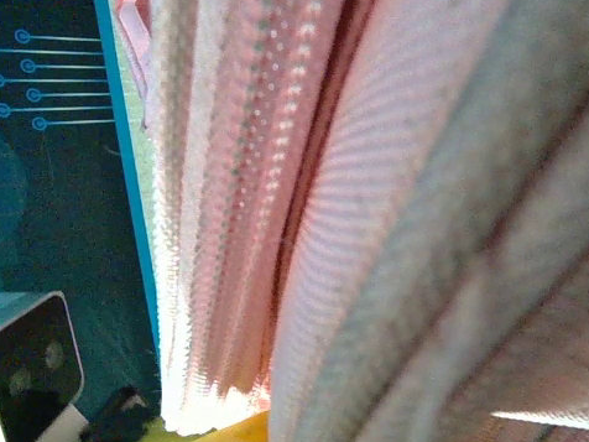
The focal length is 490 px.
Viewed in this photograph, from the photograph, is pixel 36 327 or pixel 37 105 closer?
pixel 36 327

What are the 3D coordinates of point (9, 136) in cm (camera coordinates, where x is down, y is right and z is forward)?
(-10.7, -36.5, 62.9)

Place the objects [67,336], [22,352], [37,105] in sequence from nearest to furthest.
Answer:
[22,352], [67,336], [37,105]

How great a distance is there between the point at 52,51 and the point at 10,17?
2.25 inches

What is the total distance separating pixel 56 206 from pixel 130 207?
9.9 cm

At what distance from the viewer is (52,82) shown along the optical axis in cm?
65.7

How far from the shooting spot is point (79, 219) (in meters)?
0.68

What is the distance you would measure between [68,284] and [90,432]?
1.751 feet

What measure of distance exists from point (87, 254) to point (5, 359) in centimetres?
57.0

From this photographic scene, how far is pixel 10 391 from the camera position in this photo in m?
0.15

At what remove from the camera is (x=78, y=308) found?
0.67 m

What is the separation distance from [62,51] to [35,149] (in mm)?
137

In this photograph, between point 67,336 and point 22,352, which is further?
point 67,336

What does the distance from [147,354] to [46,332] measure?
0.60m

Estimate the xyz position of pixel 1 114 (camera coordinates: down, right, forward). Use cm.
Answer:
(-13.4, -37.1, 62.5)

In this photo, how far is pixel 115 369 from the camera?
2.292ft

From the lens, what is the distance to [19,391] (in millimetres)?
152

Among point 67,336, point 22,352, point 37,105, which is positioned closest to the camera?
point 22,352

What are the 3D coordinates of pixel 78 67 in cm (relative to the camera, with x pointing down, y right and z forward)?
(-20.8, -29.4, 67.5)

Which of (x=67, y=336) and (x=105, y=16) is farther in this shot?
(x=105, y=16)

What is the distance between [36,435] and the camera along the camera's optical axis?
0.16 meters

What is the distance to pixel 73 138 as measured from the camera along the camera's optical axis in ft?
2.20

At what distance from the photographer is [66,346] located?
177 mm
